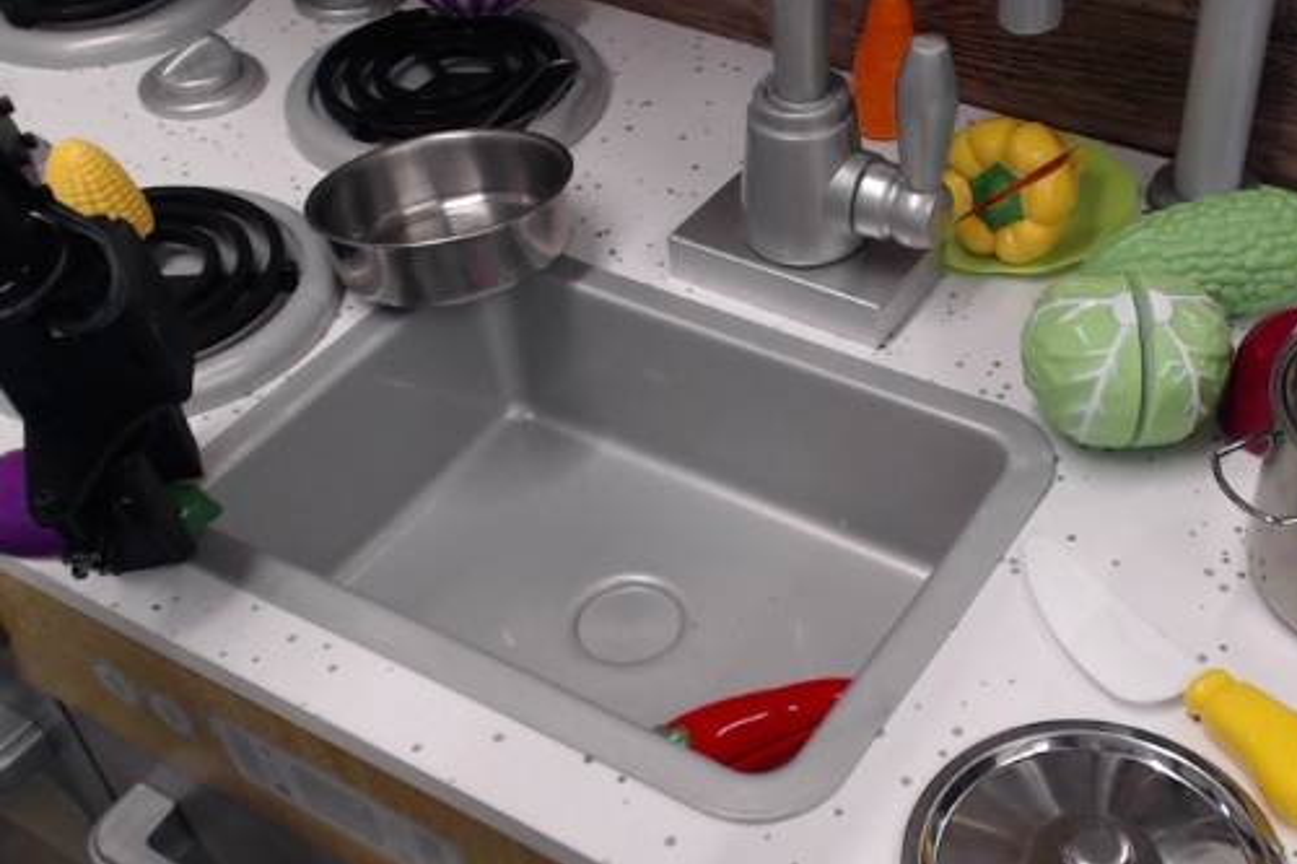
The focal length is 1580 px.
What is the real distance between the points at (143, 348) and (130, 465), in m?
0.039
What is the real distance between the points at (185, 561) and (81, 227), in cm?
10.8
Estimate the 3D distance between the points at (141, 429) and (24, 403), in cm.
5.7
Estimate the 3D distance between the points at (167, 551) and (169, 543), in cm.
1.3
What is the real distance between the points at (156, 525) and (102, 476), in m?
0.023
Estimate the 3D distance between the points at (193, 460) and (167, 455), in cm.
0.8
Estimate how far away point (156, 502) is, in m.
0.461
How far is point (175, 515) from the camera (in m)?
0.475
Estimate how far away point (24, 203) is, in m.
0.411
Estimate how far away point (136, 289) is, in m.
0.421
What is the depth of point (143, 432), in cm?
49.5
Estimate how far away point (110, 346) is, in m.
0.428
